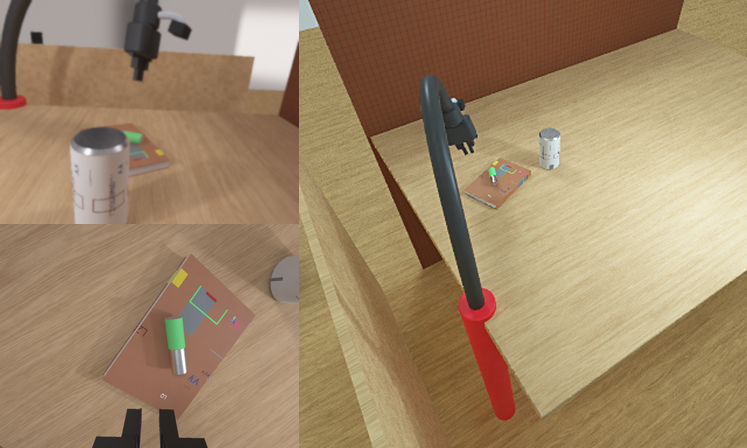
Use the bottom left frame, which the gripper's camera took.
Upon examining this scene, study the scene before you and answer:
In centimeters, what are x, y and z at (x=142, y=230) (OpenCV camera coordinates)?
(-0.8, -12.3, 21.0)

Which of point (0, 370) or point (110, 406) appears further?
point (110, 406)

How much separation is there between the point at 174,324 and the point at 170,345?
0.090 feet

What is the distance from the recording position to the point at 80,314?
0.215m

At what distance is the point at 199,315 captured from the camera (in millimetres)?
231

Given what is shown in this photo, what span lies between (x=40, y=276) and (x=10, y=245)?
39 millimetres

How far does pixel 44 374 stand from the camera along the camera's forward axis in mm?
220

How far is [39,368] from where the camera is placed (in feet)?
0.714

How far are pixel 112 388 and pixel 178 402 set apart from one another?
95 mm

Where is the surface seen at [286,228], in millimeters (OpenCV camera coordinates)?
(191, -150, 251)

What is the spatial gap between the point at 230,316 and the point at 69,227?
8.69 inches

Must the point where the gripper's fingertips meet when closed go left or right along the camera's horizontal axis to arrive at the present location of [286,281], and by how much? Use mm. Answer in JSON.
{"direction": "right", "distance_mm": 180}

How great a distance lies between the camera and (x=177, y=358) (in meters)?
0.215

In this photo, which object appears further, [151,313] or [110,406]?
[110,406]

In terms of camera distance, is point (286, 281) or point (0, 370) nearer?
point (0, 370)

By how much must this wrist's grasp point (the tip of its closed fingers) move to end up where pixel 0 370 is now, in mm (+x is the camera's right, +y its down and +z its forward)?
(-174, -9, 97)

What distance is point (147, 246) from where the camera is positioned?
8.46 inches

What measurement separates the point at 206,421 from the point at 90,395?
191 mm

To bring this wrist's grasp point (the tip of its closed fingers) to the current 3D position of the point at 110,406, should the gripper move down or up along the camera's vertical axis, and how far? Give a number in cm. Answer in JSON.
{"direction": "down", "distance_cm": 4.9}

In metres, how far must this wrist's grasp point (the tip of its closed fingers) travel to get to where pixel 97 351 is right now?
0.139

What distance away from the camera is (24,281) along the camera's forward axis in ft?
0.637

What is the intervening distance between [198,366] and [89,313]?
16.0 cm

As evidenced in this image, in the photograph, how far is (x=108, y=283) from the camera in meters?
0.214

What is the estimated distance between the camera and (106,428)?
0.257 meters

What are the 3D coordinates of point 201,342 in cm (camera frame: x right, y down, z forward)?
(6.9, 0.8, 24.0)
